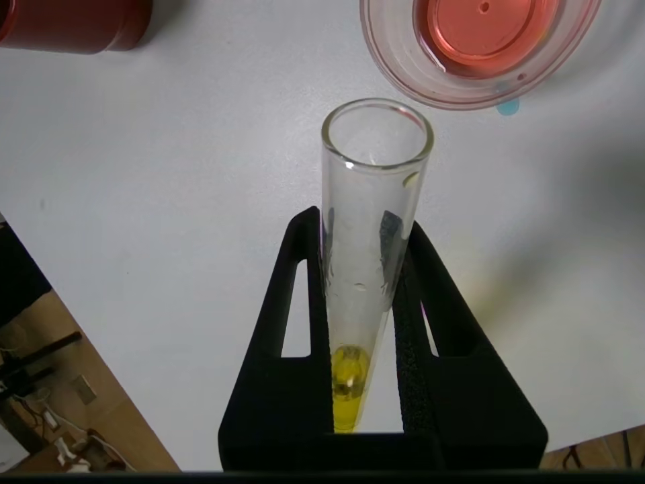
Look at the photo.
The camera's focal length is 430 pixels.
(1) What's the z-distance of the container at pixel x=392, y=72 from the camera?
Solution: The container at pixel x=392, y=72 sits about 186 mm away.
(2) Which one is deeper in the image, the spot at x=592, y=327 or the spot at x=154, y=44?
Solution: The spot at x=154, y=44 is the more distant one.
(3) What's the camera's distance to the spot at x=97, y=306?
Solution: Somewhere near 396 mm.
